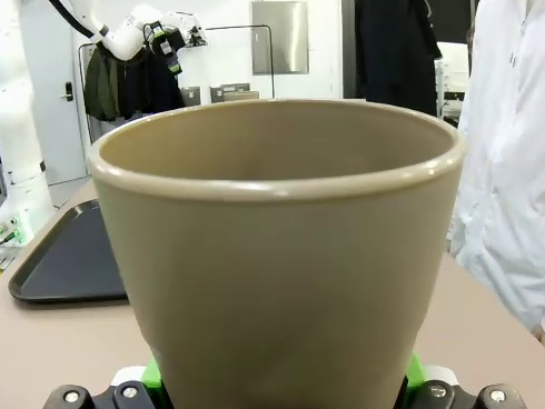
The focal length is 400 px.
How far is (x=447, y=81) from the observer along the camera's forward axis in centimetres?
305.9

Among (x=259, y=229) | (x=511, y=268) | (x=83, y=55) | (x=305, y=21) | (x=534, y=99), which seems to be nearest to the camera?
(x=259, y=229)

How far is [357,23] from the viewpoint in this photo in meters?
2.400

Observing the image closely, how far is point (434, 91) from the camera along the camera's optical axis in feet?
7.250

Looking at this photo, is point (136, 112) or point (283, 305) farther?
point (136, 112)

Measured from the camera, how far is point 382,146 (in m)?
0.109

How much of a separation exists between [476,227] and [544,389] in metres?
0.433

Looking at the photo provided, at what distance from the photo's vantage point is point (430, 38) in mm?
2167

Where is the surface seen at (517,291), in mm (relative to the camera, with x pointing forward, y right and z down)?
(560, 398, 138)

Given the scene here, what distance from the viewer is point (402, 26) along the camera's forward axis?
209.5cm

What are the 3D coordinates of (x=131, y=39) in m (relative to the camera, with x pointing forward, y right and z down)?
(1.025, -0.395, -0.466)

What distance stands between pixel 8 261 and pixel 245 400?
3.124 ft

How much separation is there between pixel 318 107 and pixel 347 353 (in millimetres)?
74

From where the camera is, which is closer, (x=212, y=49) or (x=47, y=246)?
(x=47, y=246)

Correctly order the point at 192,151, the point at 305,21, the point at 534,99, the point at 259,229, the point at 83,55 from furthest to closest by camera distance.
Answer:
the point at 305,21
the point at 83,55
the point at 534,99
the point at 192,151
the point at 259,229

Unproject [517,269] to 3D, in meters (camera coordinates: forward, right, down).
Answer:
(0.557, 0.392, 0.101)

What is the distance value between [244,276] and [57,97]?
450.2 centimetres

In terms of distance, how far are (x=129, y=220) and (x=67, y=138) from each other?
14.709ft

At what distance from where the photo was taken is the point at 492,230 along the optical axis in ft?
1.961

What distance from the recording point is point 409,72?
213.1cm

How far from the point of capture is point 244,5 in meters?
3.865

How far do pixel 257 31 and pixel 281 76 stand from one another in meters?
0.543

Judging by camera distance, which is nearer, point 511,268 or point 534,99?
point 534,99
